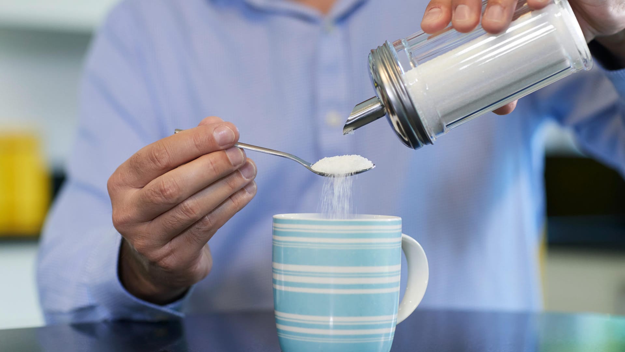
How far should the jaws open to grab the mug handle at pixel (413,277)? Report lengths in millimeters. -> roughly 13 mm
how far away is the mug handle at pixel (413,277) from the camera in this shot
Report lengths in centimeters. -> roughly 58 cm
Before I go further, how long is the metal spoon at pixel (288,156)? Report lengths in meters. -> roughly 0.13 m
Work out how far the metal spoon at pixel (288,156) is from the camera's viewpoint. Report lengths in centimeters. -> roughly 57 cm
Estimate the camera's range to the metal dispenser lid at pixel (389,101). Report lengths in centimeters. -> roughly 53 cm
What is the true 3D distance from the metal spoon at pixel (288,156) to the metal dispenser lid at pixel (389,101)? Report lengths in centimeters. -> roughly 8 cm
